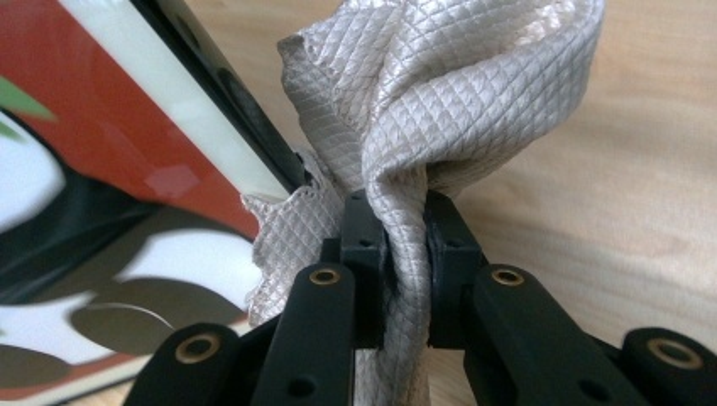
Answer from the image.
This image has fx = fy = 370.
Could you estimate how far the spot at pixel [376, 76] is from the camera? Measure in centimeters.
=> 8.8 cm
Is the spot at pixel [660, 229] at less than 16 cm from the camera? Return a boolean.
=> true
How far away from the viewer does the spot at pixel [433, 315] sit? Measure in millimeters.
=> 80 mm
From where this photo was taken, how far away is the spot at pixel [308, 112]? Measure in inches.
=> 3.8 in
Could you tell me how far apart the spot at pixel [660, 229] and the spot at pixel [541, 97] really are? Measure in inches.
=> 2.9 in
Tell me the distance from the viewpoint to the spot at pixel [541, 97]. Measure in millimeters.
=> 78 mm
